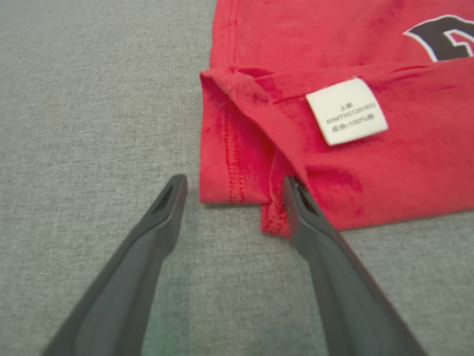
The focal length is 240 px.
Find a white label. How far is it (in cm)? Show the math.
Location: (343, 104)
Opposite edges: (317, 122), (377, 101)
Apparent span = √((377 - 317)² + (122 - 101)²) = 64 px
Actual span ≈ 2.6 cm
Depth = focal length × actual span / apparent span = 240 × 2.6 / 64 = 9.8 cm
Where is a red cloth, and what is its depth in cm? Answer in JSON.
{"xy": [455, 159], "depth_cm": 10.2}
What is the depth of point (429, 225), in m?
0.10
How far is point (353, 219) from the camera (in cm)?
9.9
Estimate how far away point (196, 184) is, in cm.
11.2
